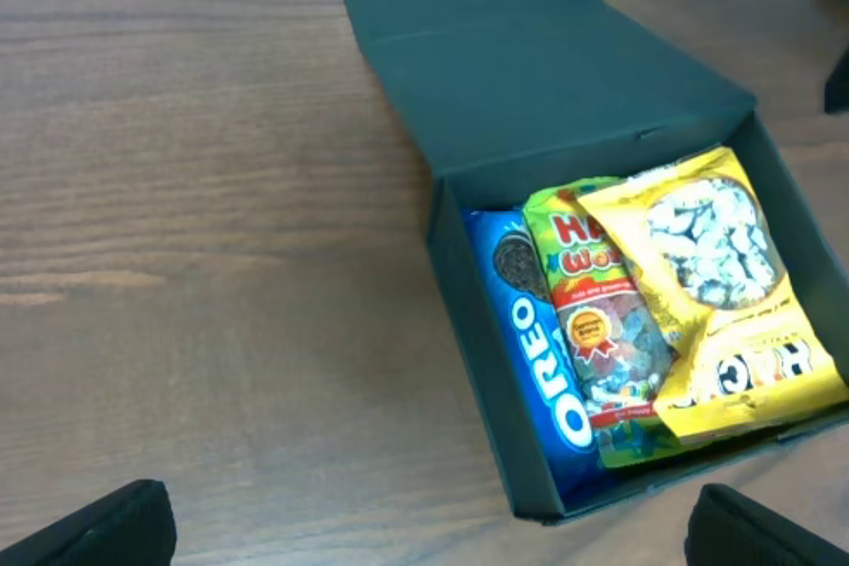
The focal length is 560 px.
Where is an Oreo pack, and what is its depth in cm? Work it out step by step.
Position in the image: (509, 262)
Opposite edges: (487, 212), (575, 485)
Size in the image = sqrt((575 - 487)**2 + (485 - 212)**2) = 287 px
Real size ~ 15.9 cm
Depth = focal length * real size / size in the image = 560 * 15.9 / 287 = 31.0 cm
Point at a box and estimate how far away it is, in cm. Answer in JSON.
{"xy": [543, 94], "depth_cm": 35.1}
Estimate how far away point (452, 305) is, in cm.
34.5
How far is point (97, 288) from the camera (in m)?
0.343
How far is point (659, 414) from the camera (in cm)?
30.7
